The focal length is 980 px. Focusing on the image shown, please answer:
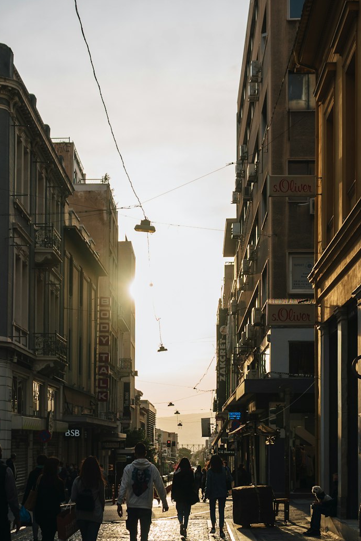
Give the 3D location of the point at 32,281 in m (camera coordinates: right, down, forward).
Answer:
(-6.19, 0.47, 41.01)

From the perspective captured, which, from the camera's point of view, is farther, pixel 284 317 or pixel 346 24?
pixel 284 317

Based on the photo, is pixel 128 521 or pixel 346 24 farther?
pixel 346 24

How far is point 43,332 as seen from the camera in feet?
136

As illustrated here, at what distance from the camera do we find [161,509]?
38418 mm

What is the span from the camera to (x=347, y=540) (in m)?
17.2

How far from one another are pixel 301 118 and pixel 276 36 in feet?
11.4

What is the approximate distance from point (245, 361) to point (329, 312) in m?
35.0

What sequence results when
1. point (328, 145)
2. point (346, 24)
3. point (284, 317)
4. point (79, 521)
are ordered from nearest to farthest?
point (79, 521)
point (346, 24)
point (328, 145)
point (284, 317)

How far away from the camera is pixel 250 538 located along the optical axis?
1905cm

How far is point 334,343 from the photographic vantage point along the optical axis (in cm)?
2103

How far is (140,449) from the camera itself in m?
14.1

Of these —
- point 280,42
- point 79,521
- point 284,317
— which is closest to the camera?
point 79,521

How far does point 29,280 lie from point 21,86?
8116 mm

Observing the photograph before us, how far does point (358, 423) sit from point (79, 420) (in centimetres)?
3403

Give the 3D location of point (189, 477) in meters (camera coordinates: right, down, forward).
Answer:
(0.18, 4.17, 19.73)

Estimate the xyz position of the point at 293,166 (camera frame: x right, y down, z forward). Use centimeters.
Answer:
(441, -405, 3867)

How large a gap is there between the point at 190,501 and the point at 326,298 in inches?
205

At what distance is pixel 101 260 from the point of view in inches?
3024

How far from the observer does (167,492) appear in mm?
53839

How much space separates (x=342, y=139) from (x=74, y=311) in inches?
1511

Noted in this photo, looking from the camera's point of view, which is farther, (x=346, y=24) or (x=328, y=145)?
(x=328, y=145)

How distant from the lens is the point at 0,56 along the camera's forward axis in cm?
3549
